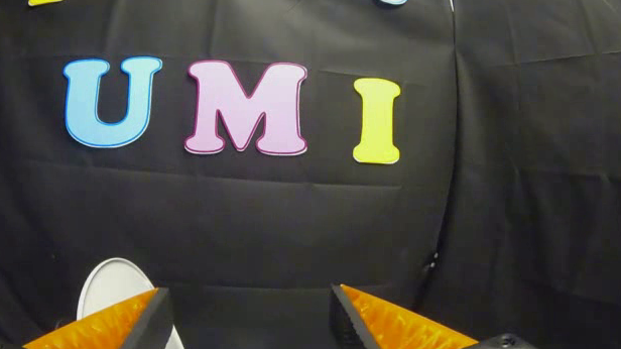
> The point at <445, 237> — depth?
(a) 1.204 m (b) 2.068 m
(a)
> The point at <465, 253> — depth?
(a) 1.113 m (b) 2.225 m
(a)
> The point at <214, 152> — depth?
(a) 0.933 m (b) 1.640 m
(a)
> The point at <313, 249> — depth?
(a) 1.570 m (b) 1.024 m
(b)
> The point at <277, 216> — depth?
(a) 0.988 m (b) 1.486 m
(a)
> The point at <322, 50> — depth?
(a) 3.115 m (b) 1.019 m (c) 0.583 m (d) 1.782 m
(b)
